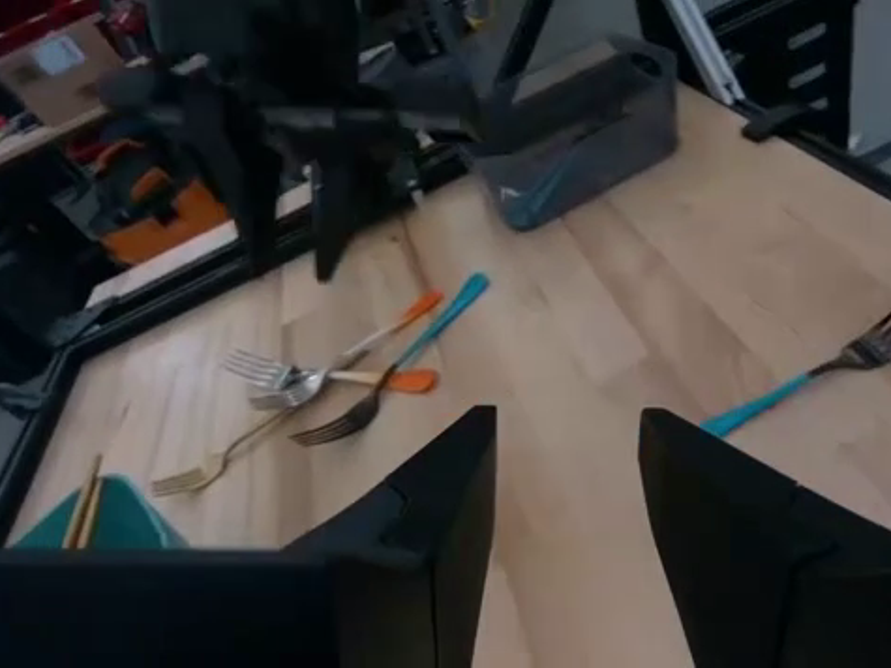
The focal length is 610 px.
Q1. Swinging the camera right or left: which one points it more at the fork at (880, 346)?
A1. Right.

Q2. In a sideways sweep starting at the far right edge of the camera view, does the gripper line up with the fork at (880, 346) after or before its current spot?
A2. Before.

